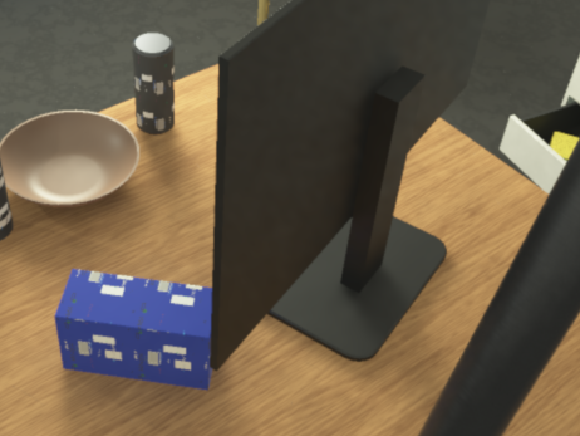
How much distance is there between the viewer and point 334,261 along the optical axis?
3.376ft

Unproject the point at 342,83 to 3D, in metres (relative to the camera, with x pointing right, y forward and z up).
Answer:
(0.044, 0.736, 0.113)

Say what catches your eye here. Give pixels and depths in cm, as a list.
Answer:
- box [136, 328]: 83.9 cm
- bowl [68, 157]: 113.0 cm

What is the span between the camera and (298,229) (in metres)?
0.802

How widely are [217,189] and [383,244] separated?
404 millimetres

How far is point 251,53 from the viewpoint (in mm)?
568

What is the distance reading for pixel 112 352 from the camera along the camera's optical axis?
0.871m

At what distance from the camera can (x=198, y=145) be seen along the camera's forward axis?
117.5cm

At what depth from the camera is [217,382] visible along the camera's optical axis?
90.7 centimetres

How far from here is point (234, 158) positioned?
0.616 metres

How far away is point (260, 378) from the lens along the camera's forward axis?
36.04 inches

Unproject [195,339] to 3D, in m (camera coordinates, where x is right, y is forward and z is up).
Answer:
(-0.092, 0.841, -0.118)
